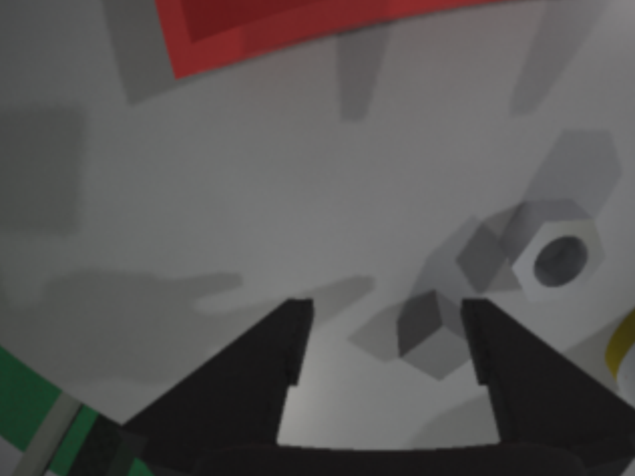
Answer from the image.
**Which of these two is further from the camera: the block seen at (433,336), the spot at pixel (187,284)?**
the spot at pixel (187,284)

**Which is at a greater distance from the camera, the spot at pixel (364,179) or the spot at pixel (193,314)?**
the spot at pixel (193,314)

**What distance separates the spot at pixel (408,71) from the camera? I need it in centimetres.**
10.7 cm

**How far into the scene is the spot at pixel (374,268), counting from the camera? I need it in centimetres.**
14.3 cm

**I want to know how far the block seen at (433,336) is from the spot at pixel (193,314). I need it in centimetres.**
10.1 cm

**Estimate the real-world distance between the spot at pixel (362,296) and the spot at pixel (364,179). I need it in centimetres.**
4.7 cm

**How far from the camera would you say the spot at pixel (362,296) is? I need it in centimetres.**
15.0 cm

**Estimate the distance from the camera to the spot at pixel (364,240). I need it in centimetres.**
13.7 cm

